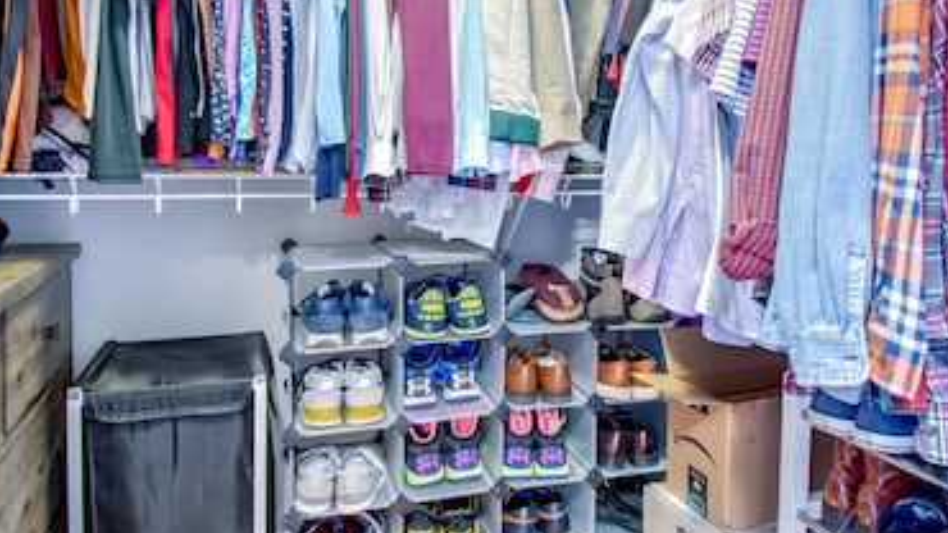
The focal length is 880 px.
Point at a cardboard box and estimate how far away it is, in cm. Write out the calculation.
Position in the image: (723, 429)
Opposite edges: (695, 329), (739, 526)
Size in pixels = sqrt((739 - 695)**2 + (526 - 329)**2) = 202 px
True size ~ 35.3 cm
Distance from the camera = focal length * true size / size in pixels = 880 * 35.3 / 202 = 153.8 cm
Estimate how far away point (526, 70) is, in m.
1.408
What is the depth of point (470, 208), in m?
1.586
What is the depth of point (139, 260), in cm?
174.0
